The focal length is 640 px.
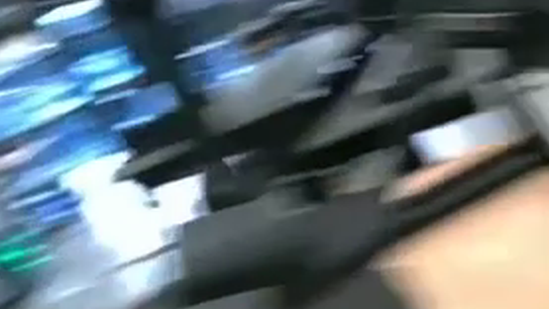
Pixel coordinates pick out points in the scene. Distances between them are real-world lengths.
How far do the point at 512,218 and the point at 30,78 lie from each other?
4.21m

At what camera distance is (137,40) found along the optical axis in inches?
25.30

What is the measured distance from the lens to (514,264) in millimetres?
554

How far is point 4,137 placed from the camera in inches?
176.32

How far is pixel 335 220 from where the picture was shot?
1.234 feet

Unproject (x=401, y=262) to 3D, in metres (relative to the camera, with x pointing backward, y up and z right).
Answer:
(-0.673, -0.116, 0.136)

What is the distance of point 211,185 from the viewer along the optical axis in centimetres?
73.4

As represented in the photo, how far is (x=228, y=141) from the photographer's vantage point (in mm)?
1068

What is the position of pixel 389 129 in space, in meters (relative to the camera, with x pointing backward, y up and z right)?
(-0.967, 0.037, 0.174)

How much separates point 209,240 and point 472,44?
0.22 m

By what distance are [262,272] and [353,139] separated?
2.195ft

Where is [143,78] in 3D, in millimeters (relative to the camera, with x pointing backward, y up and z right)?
(-666, 71, -122)

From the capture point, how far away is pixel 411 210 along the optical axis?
29.03 inches

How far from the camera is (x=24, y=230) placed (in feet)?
14.98

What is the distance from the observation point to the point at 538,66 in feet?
1.35
